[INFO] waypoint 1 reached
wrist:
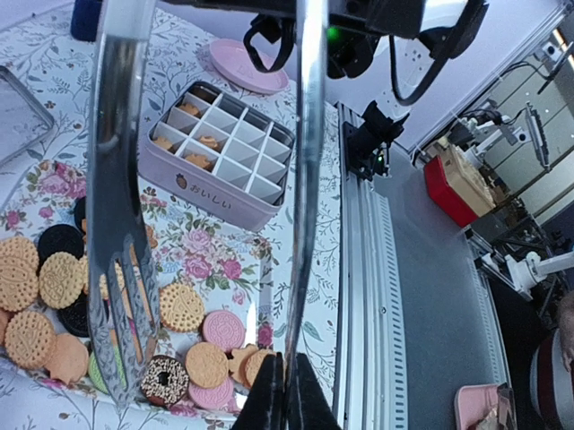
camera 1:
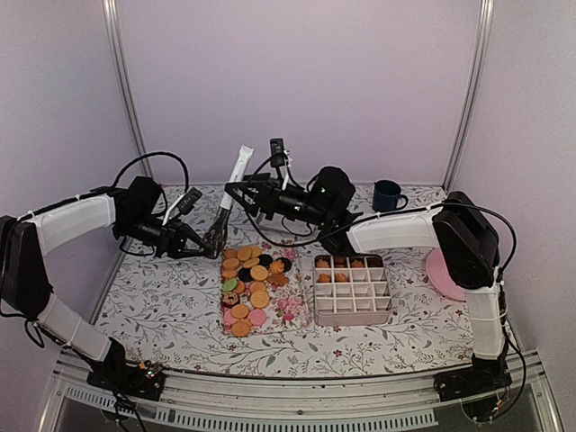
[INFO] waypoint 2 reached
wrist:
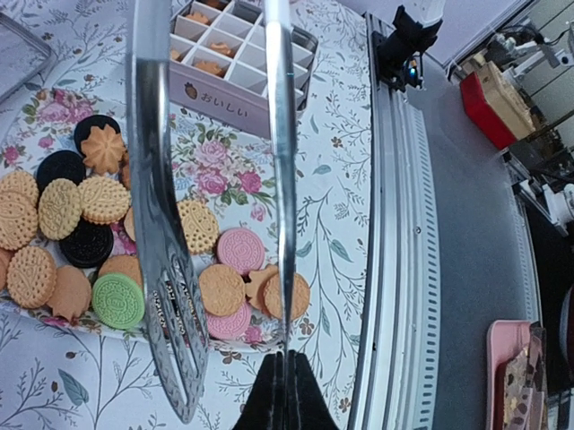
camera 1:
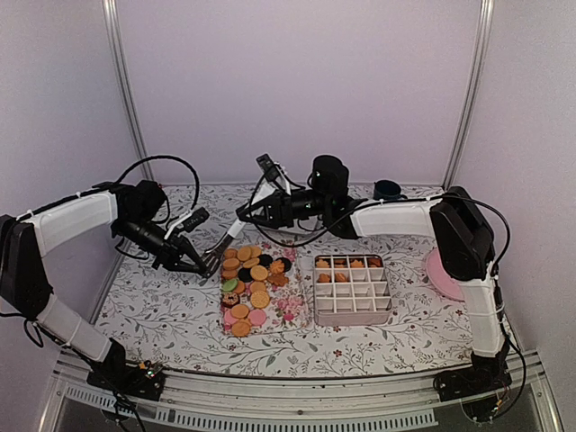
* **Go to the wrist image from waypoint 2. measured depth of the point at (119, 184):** 23 cm.
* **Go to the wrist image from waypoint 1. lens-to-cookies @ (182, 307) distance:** 26 cm.
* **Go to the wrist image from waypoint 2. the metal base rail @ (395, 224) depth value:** 38 cm.
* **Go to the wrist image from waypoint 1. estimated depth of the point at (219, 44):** 61 cm.
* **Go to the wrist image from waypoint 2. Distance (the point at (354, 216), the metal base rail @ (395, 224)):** 7 cm.
